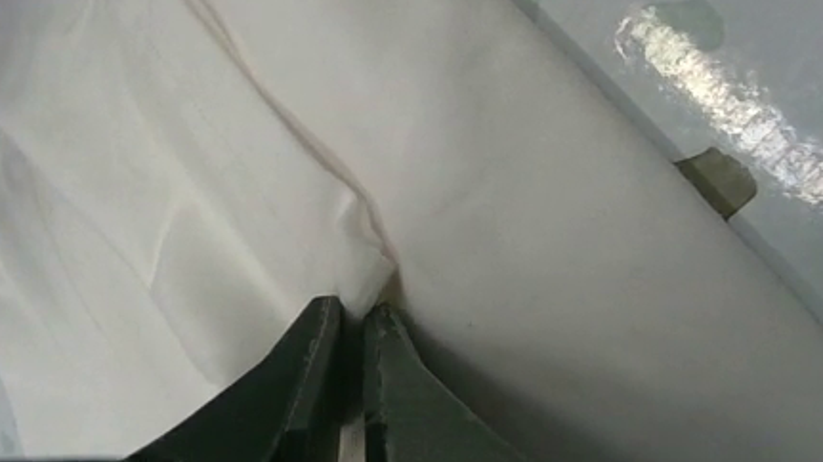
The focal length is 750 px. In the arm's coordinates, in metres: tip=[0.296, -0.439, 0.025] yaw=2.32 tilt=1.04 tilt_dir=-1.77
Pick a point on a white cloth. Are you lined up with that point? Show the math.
White cloth: pixel (577, 287)
Where the gripper would land, going straight down: (355, 316)
Offset right in the image ≈ 0.045 m
Offset up in the image ≈ 0.012 m
Image right, in the arm's axes = (cos(yaw), sin(yaw)) = (cos(2.32), sin(2.32)) = (-0.681, 0.732)
Image up, in the arm's axes = (-sin(yaw), cos(yaw)) = (-0.732, -0.681)
Move = offset right × image right + offset up × image up = 0.045 × (-0.681, 0.732) + 0.012 × (-0.732, -0.681) = (-0.039, 0.025) m
Goal = tip + move = (0.296, -0.439) + (-0.039, 0.025) = (0.257, -0.414) m
Distance to move = √((-0.039)² + 0.025²) = 0.046 m
Lined up (within 0.02 m)? 0.046 ≥ 0.02, so no
